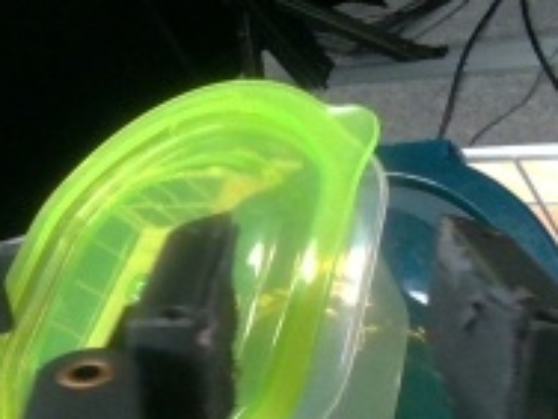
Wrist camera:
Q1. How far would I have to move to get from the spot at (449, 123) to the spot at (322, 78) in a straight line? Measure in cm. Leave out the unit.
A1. 39

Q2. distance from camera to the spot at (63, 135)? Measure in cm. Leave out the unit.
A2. 129

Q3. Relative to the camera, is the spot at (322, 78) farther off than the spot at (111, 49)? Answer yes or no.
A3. Yes

